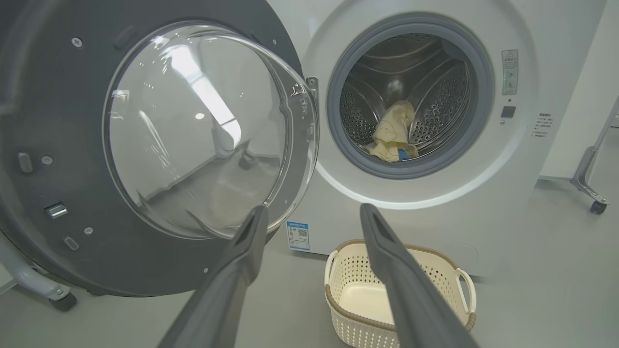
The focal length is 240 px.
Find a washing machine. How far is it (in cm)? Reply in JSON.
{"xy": [136, 220], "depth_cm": 24.1}
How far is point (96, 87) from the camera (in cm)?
17.8
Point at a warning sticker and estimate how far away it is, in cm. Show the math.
Position in the image: (510, 54)
Edges: (510, 50), (510, 94)
Apparent span = 94 − 50 = 44 px
True span ≈ 7.4 cm
Depth = focal length × true span ÷ apparent span = 240 × 7.4 ÷ 44 = 40.4 cm
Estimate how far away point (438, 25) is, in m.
0.397
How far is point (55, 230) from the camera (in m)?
0.186
